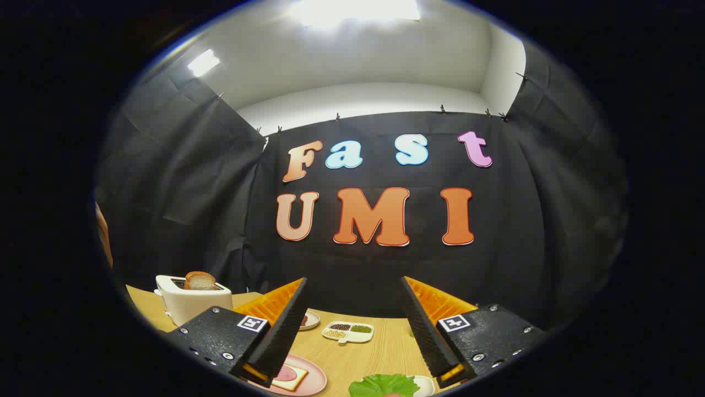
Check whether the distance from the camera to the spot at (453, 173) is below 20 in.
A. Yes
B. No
B
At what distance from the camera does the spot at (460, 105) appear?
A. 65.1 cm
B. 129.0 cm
B
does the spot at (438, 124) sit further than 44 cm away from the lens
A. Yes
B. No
A
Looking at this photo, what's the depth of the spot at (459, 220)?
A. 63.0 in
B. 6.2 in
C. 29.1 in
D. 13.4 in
C
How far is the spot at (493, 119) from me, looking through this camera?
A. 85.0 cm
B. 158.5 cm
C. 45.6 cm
A
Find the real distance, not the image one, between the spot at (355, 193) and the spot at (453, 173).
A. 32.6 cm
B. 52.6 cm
B
